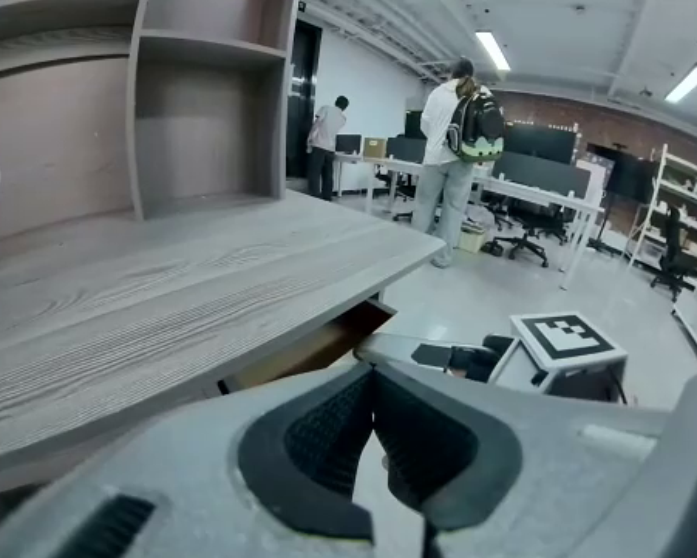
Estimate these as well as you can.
What's the z-distance of the spot at pixel 333,121 from the camera, in metres? Answer: 2.63 m
Any idea how far the spot at pixel 300,73 is from the spot at pixel 251,152, in metres? Answer: 3.40 m
The spot at pixel 286,299 and the spot at pixel 251,152: which of them is farther from the lens? Answer: the spot at pixel 251,152
What's the distance to the spot at pixel 560,330 from the camera position, in metres? Answer: 0.12 m
Find the depth of the spot at pixel 300,73. Answer in metres. Answer: 2.56 m
I need the actual distance from the spot at pixel 367,135 to the spot at pixel 558,193, not the on-screen one. Answer in metres. Answer: 3.35 m
